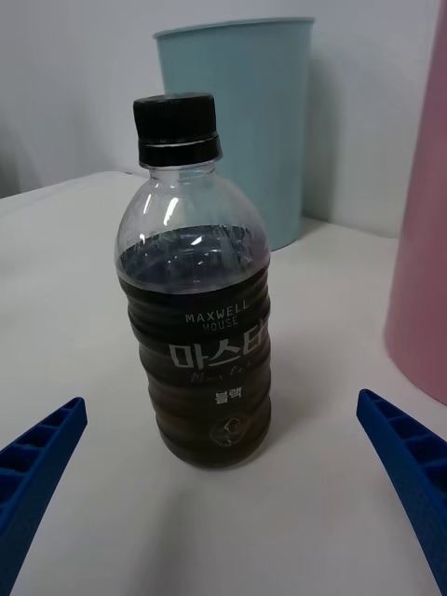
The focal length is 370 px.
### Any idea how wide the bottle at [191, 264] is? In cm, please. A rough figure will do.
6 cm

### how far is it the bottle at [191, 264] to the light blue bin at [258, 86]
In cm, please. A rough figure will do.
27 cm

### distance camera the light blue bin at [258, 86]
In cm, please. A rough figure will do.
33 cm

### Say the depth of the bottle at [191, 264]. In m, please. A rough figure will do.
0.14 m

